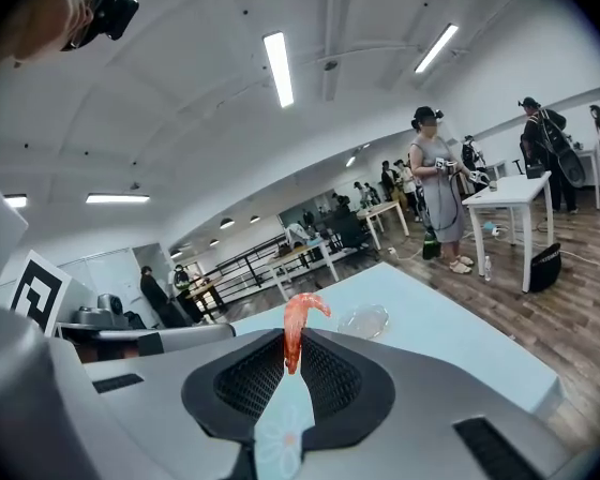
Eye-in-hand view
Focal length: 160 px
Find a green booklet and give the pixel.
Not in frame.

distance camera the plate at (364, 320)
0.5 m.

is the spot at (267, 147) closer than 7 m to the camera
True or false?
True.

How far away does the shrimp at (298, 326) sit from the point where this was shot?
0.1 m.

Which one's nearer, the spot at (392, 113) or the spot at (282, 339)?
The spot at (282, 339).

